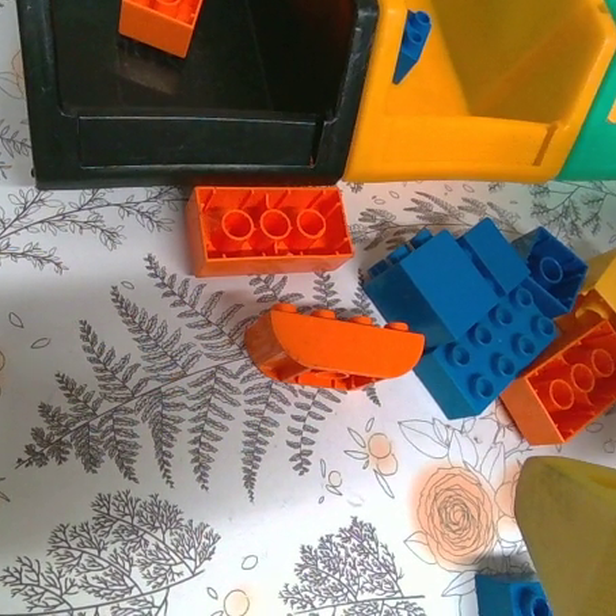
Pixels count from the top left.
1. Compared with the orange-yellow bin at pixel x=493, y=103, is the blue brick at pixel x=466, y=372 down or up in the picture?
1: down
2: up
1: down
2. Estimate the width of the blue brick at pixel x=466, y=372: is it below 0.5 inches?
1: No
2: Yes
1: No
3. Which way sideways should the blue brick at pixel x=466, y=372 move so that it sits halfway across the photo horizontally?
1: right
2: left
2: left
